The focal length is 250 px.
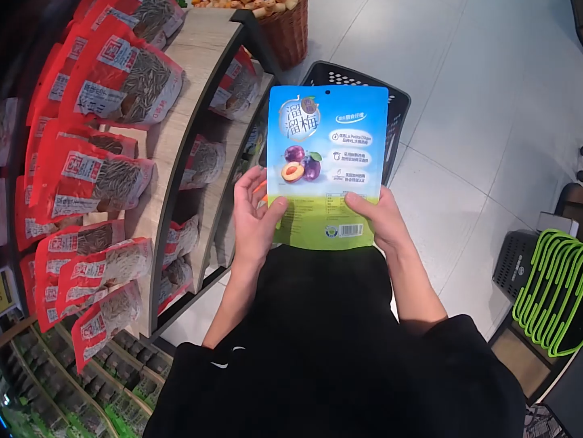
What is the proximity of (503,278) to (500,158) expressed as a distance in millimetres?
773

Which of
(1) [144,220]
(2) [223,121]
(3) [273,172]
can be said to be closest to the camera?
(3) [273,172]

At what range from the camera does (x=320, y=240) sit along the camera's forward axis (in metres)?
0.350

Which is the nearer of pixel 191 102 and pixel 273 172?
pixel 273 172

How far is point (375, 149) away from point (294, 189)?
5.05 inches

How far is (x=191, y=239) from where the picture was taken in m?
0.884

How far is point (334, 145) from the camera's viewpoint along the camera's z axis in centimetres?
32.6

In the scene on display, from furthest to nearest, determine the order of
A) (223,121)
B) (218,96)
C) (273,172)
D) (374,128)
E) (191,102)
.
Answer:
(223,121)
(218,96)
(191,102)
(273,172)
(374,128)

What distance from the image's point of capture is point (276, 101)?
348 mm

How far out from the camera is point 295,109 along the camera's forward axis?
1.109 ft

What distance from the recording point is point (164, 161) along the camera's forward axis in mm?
540

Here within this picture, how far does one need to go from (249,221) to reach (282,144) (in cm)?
12.0

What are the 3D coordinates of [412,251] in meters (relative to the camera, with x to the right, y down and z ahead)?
(0.179, 0.049, 0.338)

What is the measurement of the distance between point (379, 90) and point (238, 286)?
349mm

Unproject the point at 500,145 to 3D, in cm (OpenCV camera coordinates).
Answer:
(125.1, -48.4, 107.7)

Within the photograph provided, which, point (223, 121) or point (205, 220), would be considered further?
point (205, 220)

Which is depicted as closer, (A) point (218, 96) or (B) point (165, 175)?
(B) point (165, 175)

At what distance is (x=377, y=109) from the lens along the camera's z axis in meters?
0.317

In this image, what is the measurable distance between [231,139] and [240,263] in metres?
0.654

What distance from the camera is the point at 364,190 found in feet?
1.126

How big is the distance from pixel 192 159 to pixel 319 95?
0.519 m

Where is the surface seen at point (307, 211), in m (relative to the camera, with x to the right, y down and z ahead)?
(0.022, -0.010, 0.350)

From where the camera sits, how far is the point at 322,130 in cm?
32.9
